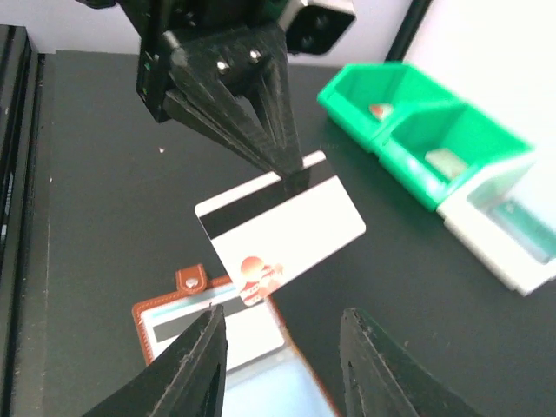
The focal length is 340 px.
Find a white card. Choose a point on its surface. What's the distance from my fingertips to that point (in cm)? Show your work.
Where the fingertips would meet: pixel (284, 327), depth ≈ 9.6 cm
White card: pixel (269, 234), depth ≈ 17.3 cm
Forward = object depth - fingertip depth = 17.3 - 9.6 = 7.7 cm
Right of the fingertips ≈ -0.5 cm
Down from the fingertips ≈ -2.1 cm
Distance = sqrt(forward^2 + right^2 + down^2) = sqrt(7.7^2 + (-0.5)^2 + (-2.1)^2) = 8.0 cm
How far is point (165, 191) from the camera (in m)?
0.347
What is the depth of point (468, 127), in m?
0.500
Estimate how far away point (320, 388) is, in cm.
24.2
